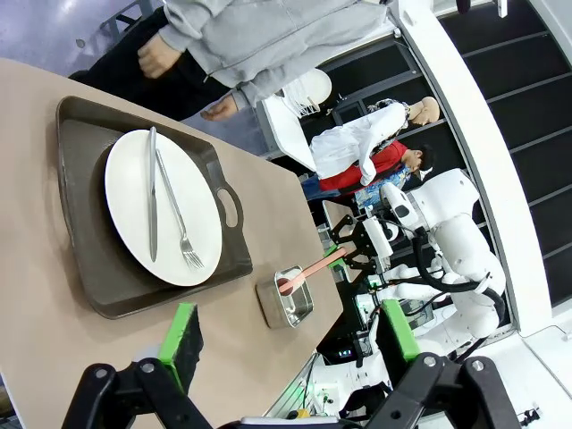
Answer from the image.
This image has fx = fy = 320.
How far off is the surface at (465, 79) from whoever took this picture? about 144.5 in
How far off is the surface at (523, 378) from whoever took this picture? about 102.1 in
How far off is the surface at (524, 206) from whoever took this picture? about 136.2 in
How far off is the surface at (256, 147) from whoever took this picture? about 130.0 in
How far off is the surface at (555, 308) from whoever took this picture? about 129.3 in
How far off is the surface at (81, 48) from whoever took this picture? about 52.7 in
